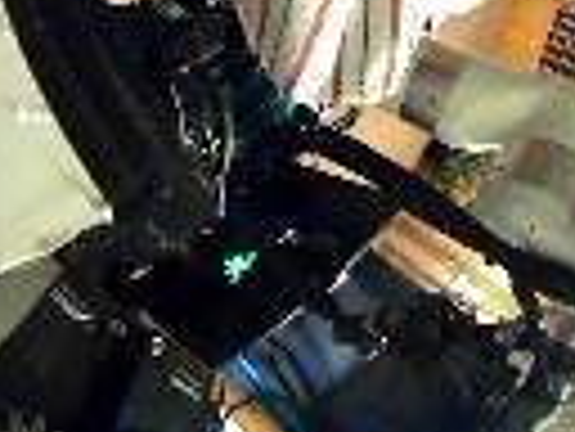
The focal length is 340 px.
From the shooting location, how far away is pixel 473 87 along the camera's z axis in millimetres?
304

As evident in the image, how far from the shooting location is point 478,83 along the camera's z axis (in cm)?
30.2

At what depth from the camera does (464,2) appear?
32.54 inches

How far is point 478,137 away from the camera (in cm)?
32.3

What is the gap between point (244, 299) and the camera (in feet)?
1.36

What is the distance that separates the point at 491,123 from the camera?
31.1cm
